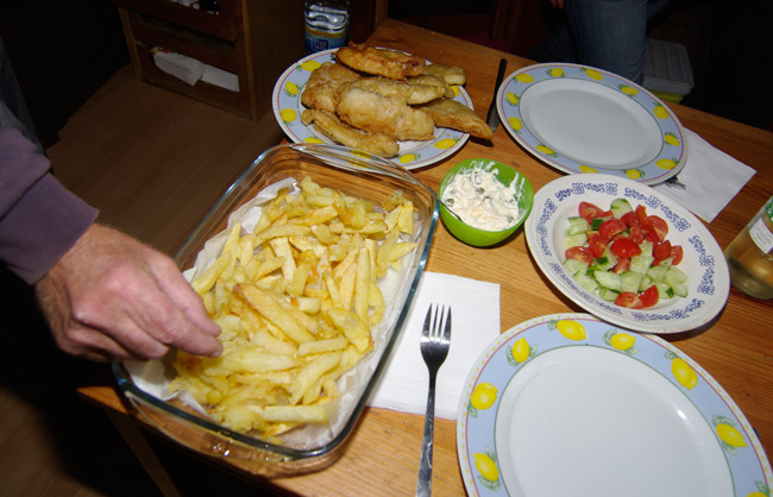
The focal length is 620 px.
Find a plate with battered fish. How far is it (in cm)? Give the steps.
Pixel: (375, 104)
Opposite edges: (275, 89), (484, 123)
Size in pixels = sqrt((484 - 275)^2 + (123 - 89)^2) = 212 px
Real size ≈ 26.5 cm
Depth = focal length * real size / size in pixels = 620 * 26.5 / 212 = 77.5 cm
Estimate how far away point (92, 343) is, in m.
0.46
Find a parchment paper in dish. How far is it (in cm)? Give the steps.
Pixel: (346, 383)
Opposite edges: (125, 364), (398, 314)
Size in pixels = sqrt((398 - 125)^2 + (364 - 314)^2) = 278 px
Real size ≈ 24.0 cm
Depth = focal length * real size / size in pixels = 620 * 24.0 / 278 = 53.5 cm
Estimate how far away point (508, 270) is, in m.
0.68
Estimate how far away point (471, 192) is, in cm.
69.2
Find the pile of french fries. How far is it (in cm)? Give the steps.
Pixel: (295, 306)
Opposite edges: (221, 422), (397, 192)
Size in pixels = sqrt((397 - 221)^2 + (422 - 192)^2) = 290 px
Real size ≈ 26.3 cm
Depth = focal length * real size / size in pixels = 620 * 26.3 / 290 = 56.2 cm
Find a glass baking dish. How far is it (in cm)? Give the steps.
Pixel: (396, 313)
Opposite edges: (213, 455), (372, 158)
Size in pixels = sqrt((372 - 213)^2 + (455 - 158)^2) = 337 px
Real size ≈ 30.6 cm
Depth = focal length * real size / size in pixels = 620 * 30.6 / 337 = 56.3 cm
